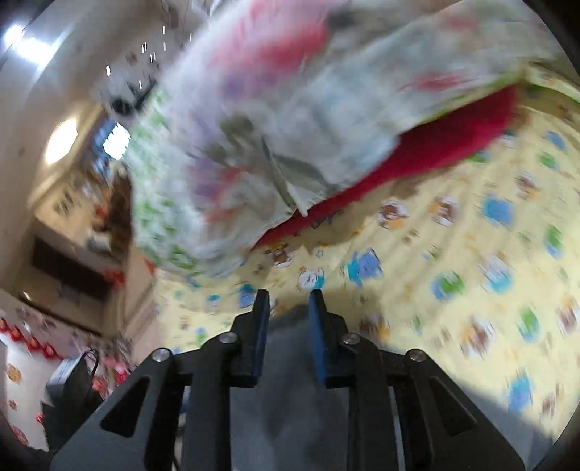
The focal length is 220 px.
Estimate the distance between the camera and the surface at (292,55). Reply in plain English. About 83 mm.
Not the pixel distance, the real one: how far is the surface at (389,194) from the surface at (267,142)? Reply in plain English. I get 134 mm.
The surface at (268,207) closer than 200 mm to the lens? yes
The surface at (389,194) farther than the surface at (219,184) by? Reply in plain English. About 56 mm.
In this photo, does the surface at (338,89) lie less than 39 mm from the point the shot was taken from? no
